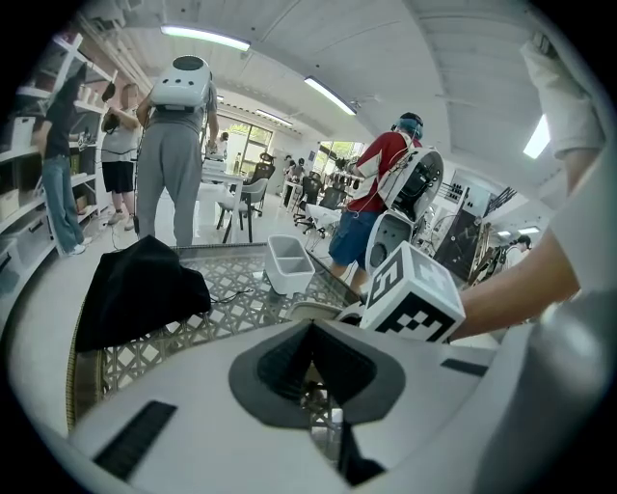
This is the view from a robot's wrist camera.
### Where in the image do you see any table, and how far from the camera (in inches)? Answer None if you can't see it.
[228, 178], 43in

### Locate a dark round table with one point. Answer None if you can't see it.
None

